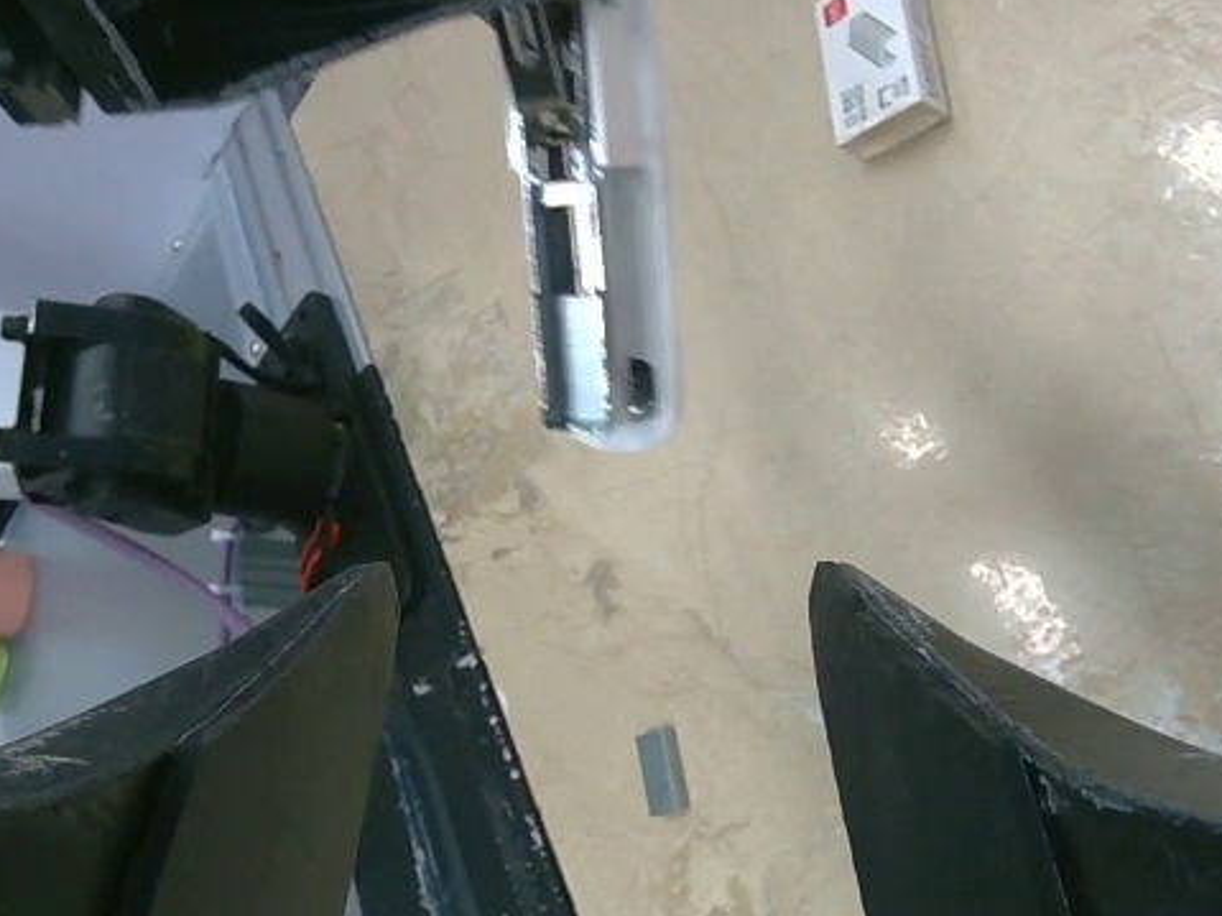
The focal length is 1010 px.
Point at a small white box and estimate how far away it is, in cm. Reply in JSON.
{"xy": [883, 80], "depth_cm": 29.9}
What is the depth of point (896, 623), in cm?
11.4
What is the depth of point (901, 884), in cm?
10.3
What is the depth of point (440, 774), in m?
0.41
